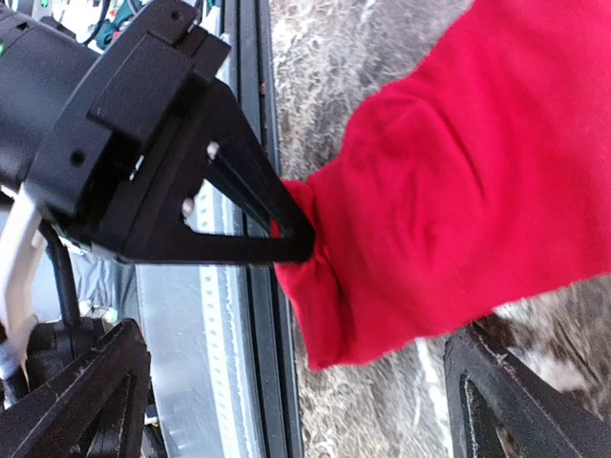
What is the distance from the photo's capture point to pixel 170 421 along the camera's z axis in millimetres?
449

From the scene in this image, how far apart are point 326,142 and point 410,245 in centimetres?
6.7

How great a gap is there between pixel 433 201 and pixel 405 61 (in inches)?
2.16

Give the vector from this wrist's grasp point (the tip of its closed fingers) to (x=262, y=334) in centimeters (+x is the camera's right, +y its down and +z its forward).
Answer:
(-2.2, 3.3, 10.9)

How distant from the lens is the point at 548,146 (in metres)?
0.064

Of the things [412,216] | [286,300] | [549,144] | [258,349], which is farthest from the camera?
[258,349]

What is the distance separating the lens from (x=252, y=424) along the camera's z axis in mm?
205

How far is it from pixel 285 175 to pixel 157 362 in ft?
1.461

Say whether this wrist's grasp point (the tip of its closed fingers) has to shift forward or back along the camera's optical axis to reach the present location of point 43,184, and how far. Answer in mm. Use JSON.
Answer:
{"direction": "back", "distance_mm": 31}

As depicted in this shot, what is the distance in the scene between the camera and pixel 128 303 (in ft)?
2.522

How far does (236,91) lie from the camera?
0.710 ft

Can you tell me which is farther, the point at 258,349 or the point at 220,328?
the point at 220,328

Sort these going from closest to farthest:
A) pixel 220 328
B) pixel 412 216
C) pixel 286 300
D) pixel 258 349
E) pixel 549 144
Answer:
1. pixel 549 144
2. pixel 412 216
3. pixel 286 300
4. pixel 258 349
5. pixel 220 328

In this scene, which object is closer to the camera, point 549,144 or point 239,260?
point 549,144

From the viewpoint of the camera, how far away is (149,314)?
0.490m

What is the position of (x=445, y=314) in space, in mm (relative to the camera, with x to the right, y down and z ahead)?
(44, 25, 88)

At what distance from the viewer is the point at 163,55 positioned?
0.214ft

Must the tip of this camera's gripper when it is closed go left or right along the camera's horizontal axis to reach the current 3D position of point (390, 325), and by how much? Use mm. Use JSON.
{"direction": "right", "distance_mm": 32}

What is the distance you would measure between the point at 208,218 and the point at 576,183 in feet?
0.758

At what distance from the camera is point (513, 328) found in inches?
3.00

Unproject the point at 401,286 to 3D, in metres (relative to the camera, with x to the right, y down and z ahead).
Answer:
(0.033, 0.018, 0.098)

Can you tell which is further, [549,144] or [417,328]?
[417,328]

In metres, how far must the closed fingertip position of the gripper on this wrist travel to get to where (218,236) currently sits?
0.046

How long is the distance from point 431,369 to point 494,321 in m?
0.029

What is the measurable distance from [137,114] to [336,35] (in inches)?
4.29

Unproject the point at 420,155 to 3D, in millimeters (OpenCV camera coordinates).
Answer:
(38, -23, 94)

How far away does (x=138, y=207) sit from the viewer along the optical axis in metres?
0.083
